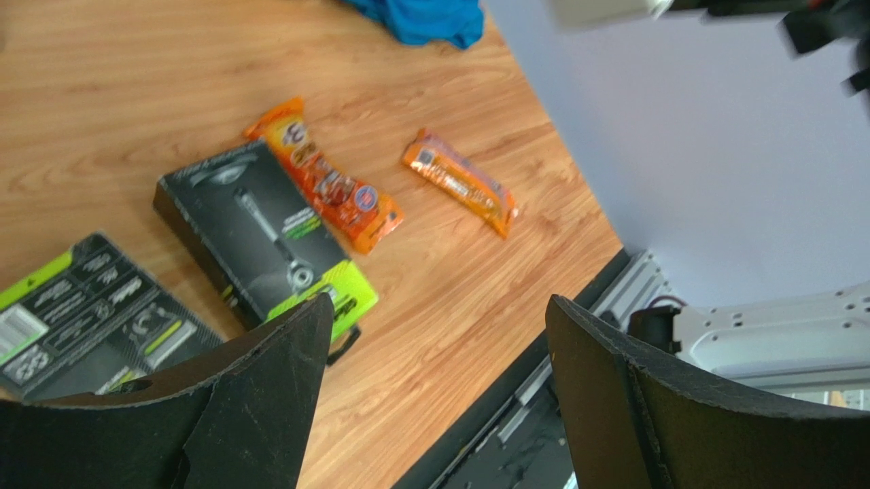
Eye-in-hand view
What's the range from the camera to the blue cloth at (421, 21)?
61.8 cm

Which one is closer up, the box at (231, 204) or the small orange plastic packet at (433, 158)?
the box

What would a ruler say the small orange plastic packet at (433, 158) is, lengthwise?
17.8 cm

